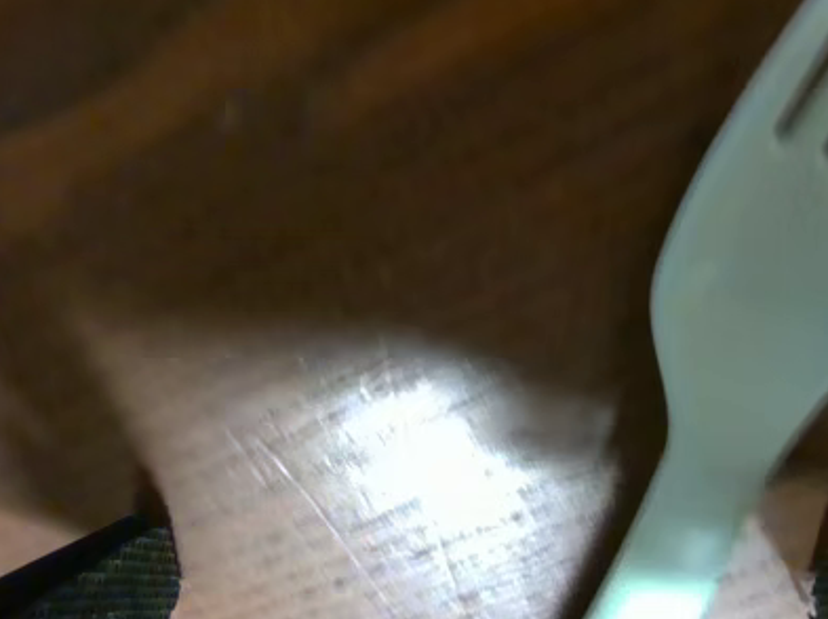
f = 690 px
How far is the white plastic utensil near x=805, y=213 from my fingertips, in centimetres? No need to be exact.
6 cm.

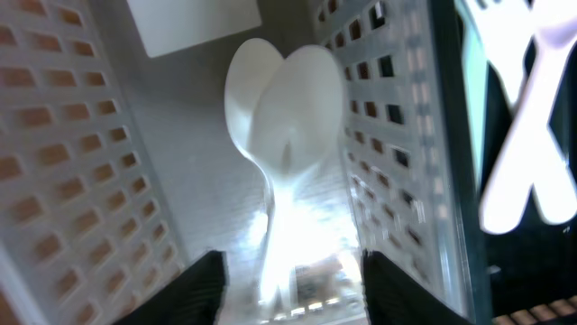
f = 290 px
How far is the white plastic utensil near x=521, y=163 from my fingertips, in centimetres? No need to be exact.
15 cm.

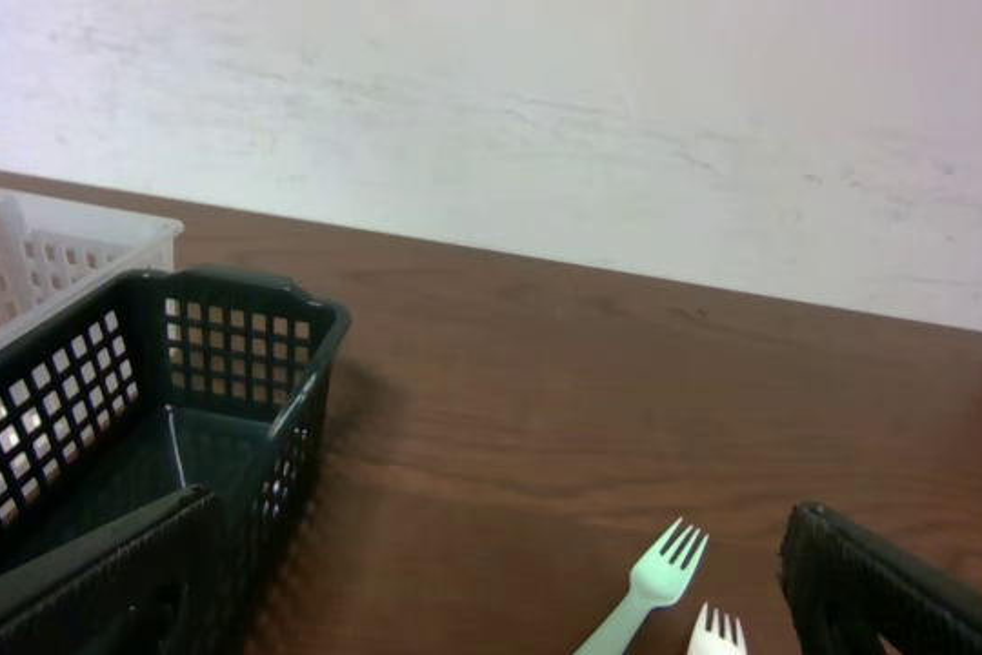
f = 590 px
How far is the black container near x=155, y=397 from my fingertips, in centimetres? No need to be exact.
31 cm.

